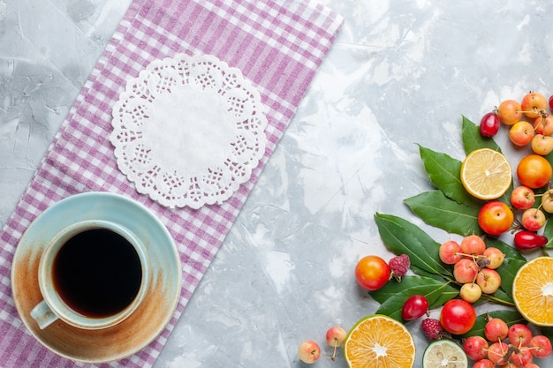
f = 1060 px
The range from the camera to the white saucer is 91.6 centimeters.
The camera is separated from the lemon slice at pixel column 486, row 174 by 98.2 centimeters.
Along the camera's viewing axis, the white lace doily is 96.2 centimeters out.
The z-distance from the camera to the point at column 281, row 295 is 98.0 centimeters.
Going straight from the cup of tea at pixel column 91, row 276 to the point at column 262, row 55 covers 26.0 centimeters.
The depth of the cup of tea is 89.5 centimeters.
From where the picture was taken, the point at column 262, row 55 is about 98.1 centimeters away.
